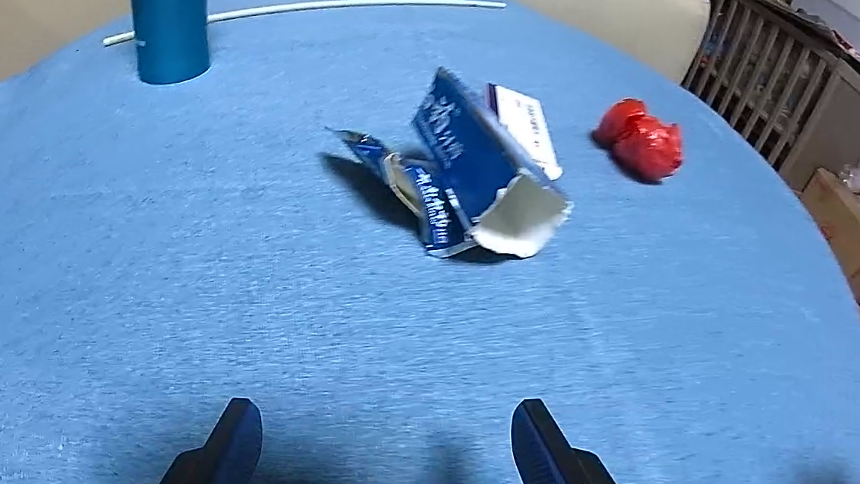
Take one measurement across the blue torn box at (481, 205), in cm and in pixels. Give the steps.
Actual span ~ 9.1 cm
Edges: (413, 117), (521, 257)
Apparent span = sqrt((521 - 413)**2 + (257 - 117)**2) = 177 px
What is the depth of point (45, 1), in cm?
53.4
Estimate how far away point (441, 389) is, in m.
0.181
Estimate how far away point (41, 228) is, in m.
0.205
